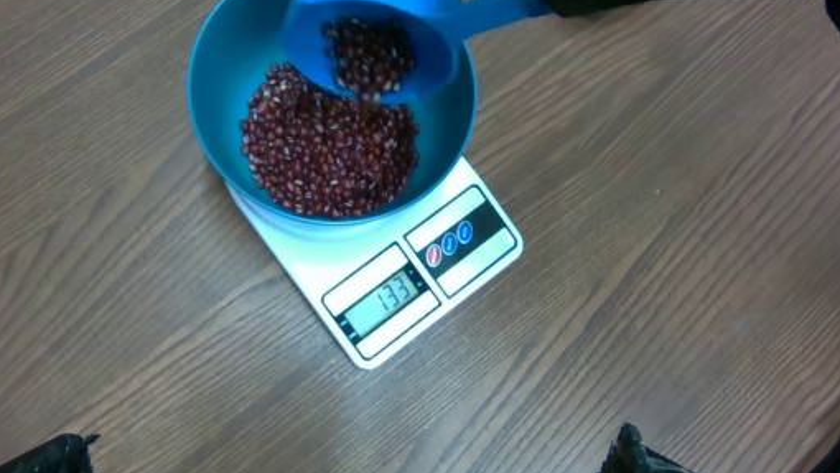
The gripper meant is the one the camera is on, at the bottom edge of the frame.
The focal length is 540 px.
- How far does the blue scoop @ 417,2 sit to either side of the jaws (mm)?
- right: 26 millimetres
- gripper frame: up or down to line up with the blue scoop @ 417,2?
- up
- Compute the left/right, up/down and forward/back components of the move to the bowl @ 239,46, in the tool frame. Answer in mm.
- left: 74 millimetres / up: 54 millimetres / forward: 297 millimetres
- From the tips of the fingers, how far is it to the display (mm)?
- 284 millimetres
